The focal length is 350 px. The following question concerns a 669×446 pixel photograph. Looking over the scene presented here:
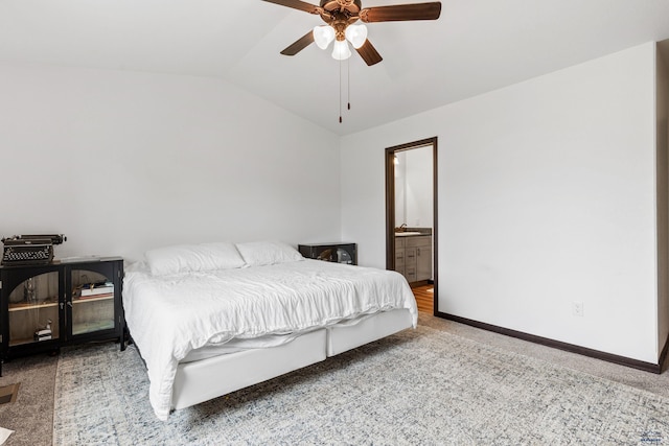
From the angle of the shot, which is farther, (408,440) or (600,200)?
(600,200)

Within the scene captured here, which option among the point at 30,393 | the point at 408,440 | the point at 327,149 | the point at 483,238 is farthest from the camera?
the point at 327,149

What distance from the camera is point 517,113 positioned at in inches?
124

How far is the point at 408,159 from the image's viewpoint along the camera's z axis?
6035mm

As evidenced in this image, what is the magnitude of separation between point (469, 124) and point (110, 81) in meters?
3.61

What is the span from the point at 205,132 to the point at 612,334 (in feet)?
14.0

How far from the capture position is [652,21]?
2236mm

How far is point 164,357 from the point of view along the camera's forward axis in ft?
5.61

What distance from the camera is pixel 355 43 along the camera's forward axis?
2125mm

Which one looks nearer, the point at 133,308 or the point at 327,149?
the point at 133,308

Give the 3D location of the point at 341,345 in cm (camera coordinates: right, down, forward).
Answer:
(5, 89, 253)

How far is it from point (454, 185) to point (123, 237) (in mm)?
3447

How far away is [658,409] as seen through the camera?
1977 mm

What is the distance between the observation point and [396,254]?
5.04 metres

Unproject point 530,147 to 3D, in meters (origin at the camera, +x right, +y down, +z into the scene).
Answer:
(1.74, -0.67, 3.07)

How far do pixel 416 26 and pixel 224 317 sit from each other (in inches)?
99.6

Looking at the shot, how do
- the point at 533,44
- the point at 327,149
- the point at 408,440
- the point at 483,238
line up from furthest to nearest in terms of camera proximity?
the point at 327,149
the point at 483,238
the point at 533,44
the point at 408,440

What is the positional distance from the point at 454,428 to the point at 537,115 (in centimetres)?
261

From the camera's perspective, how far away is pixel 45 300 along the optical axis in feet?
9.18

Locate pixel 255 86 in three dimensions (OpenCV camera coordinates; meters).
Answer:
(-0.94, -1.62, 4.11)

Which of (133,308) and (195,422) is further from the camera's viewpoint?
(133,308)

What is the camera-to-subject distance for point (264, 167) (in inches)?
175

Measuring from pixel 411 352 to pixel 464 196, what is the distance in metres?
1.70
